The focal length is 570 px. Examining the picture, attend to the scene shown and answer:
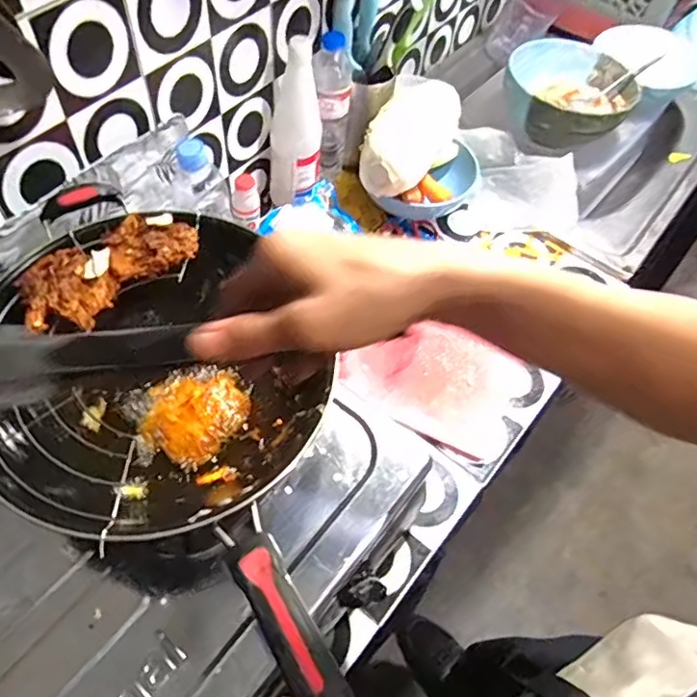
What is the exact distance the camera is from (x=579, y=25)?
1128mm

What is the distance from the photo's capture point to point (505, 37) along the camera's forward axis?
1.059 meters

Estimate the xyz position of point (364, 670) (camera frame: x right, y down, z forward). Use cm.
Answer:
(2.9, 70.7, 126.6)

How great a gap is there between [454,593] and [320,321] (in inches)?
48.84

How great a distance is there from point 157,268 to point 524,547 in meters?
1.228

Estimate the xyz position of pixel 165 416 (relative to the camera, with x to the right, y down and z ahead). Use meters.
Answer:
(-0.171, 0.063, 0.515)

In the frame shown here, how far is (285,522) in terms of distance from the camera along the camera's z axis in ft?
1.722

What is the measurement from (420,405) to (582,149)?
1.714 feet

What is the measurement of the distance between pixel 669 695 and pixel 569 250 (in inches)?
23.38

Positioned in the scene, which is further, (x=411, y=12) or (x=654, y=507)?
(x=654, y=507)

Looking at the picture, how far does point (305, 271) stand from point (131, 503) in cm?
30.9

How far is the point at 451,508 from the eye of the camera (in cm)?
66.9

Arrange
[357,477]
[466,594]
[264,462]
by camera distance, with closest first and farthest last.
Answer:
[264,462]
[357,477]
[466,594]

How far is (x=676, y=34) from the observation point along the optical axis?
1050 millimetres

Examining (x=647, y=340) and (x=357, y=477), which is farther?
(x=357, y=477)

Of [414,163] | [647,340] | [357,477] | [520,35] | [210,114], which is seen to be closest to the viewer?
[647,340]

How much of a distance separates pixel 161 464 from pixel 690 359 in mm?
402

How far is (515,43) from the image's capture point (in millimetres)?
1047

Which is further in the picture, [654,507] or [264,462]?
[654,507]

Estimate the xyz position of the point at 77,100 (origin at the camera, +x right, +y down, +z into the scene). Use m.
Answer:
(-0.265, -0.241, 0.530)

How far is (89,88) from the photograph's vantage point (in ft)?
1.746

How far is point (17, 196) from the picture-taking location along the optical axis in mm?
537

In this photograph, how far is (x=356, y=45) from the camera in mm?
799
